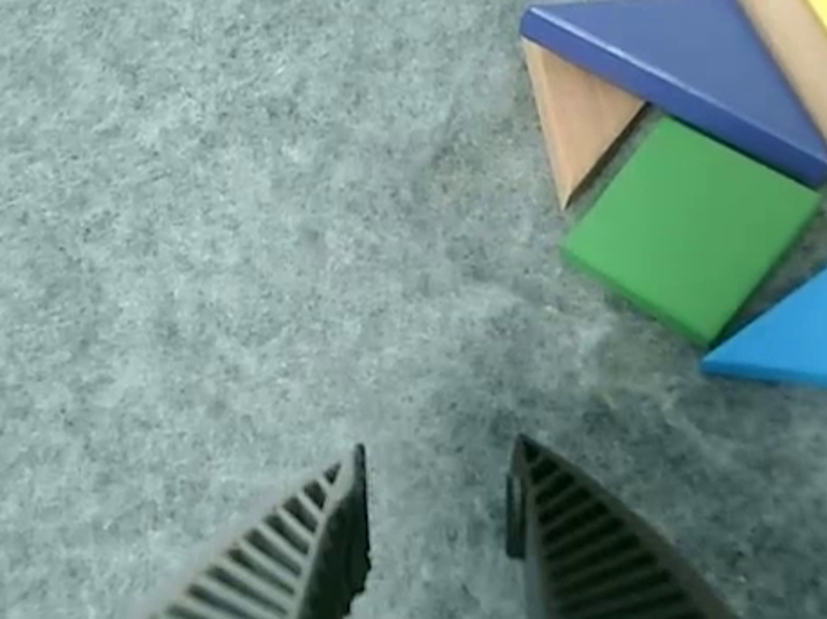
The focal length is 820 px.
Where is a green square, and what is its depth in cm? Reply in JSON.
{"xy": [694, 220], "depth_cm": 14.8}
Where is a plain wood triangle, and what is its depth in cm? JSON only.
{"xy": [582, 108], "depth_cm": 16.4}
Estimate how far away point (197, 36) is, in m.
0.196
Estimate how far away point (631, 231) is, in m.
0.150
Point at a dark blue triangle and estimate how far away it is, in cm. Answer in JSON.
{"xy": [687, 51], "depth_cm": 15.7}
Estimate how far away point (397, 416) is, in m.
0.161
